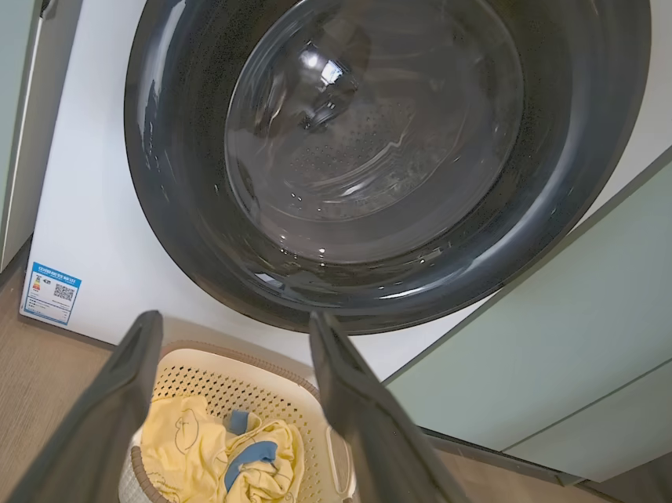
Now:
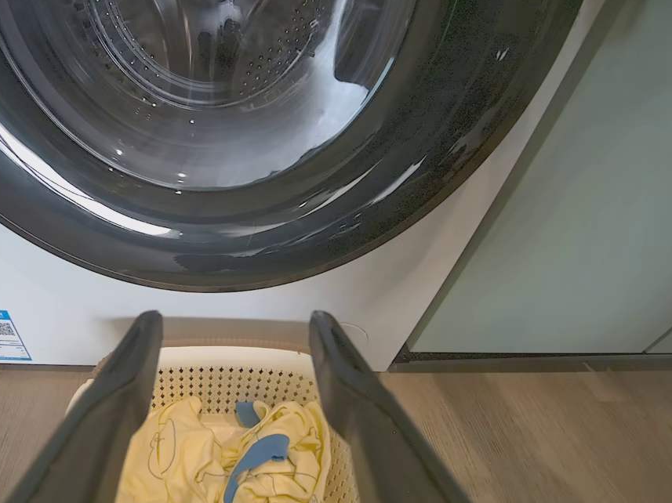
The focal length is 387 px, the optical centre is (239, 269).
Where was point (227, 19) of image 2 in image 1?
[365, 164]
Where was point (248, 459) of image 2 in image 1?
[244, 455]
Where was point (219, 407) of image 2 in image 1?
[221, 412]
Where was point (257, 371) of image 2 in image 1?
[257, 389]
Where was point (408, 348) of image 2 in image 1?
hidden
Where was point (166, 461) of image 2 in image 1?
[188, 441]
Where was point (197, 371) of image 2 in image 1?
[209, 375]
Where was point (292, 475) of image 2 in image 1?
[273, 475]
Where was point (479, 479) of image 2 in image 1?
out of view
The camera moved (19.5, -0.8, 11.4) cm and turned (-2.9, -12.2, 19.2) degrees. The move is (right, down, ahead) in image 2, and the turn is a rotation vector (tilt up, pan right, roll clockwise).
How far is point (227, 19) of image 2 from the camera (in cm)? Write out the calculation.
In image 1: (365, 164)
Lens distortion: small
Corrected for the turn = (365, 164) rotated by (2.9, 12.2, -19.2) degrees = (415, 78)
Parallax in x = 415 - 227 = 188 px
Pixels from centre = 415 - 239 = 176 px
Depth = (focal length * move right - pixels from centre * move ahead) / parallax = (387 * 19.5 - 176 * 11.4) / 188 = (7546.5 - 2006.4) / 188 = 5540.1 / 188 = 29.5 cm
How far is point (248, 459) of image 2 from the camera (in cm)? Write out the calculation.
In image 1: (244, 455)
Lens distortion: small
Corrected for the turn = (244, 455) rotated by (2.9, 12.2, -19.2) degrees = (385, 413)
Parallax in x = 385 - 248 = 137 px
Pixels from centre = 385 - 239 = 146 px
Depth = (focal length * move right - pixels from centre * move ahead) / parallax = (387 * 19.5 - 146 * 11.4) / 137 = (7546.5 - 1664.4) / 137 = 5882.1 / 137 = 42.9 cm
